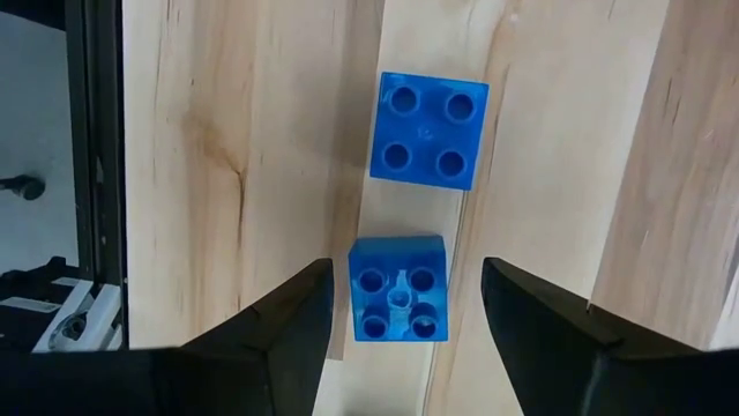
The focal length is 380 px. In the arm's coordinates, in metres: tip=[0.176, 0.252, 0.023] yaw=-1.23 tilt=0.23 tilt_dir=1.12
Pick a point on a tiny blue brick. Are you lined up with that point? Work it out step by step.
Tiny blue brick: at (396, 264)
Going straight down, the gripper lands at: (416, 262)
Error right in the picture ≈ -0.006 m
Error up in the picture ≈ -0.001 m
Picture right, in the arm's axes = (cos(yaw), sin(yaw)) = (cos(-1.23), sin(-1.23)) = (0.334, -0.942)
Picture up, in the arm's axes = (-sin(yaw), cos(yaw)) = (0.942, 0.334)
Move = error right × picture right + error up × picture up = -0.006 × (0.334, -0.942) + (-0.001) × (0.942, 0.334) = (-0.003, 0.005) m
New position = tip + move = (0.176, 0.252) + (-0.003, 0.005) = (0.173, 0.257) m
Length of the move = √((-0.003)² + 0.005²) = 0.006 m
Lined up (within 0.02 m)? 0.006 < 0.02, so yes
